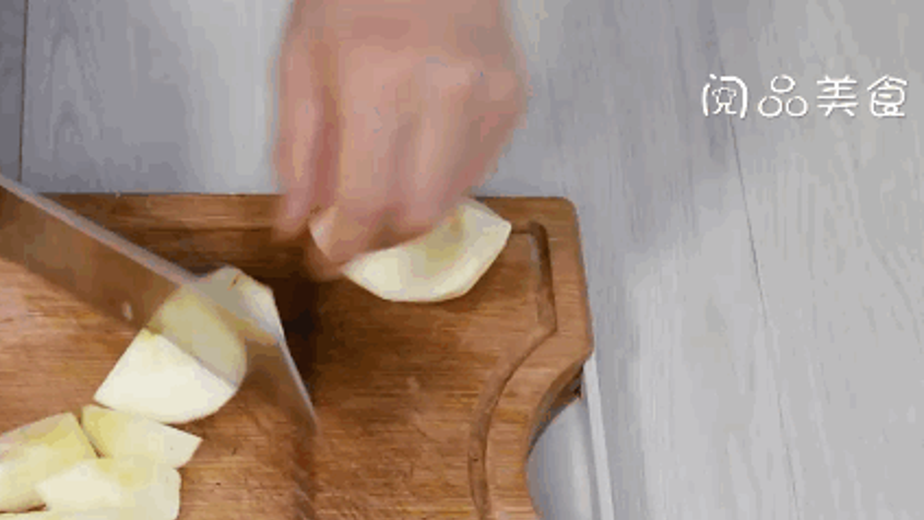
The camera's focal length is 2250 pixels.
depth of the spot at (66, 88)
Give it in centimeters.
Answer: 97.6 centimeters
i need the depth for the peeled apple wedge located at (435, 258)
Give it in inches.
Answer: 33.8 inches
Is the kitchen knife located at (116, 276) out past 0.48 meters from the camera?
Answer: yes
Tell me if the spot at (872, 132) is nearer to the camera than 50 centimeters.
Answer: no
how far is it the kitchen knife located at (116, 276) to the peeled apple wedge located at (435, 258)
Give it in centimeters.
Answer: 12.3 centimeters
